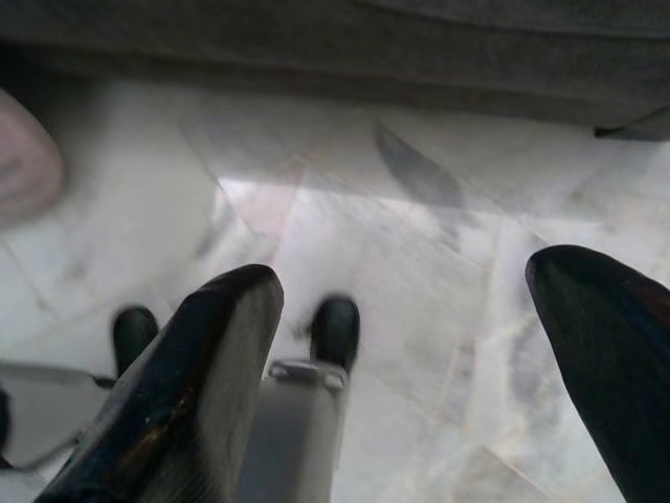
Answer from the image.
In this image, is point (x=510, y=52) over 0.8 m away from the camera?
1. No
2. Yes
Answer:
1.
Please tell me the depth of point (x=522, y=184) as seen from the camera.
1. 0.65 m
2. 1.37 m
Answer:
1.
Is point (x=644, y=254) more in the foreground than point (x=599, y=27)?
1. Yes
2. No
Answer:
2.
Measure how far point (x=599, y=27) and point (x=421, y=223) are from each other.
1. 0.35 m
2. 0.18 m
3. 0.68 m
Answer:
1.
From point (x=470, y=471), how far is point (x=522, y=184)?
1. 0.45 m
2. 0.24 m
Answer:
1.
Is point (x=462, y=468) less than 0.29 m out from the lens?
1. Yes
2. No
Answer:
2.
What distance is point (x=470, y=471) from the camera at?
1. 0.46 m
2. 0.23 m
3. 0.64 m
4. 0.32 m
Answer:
3.
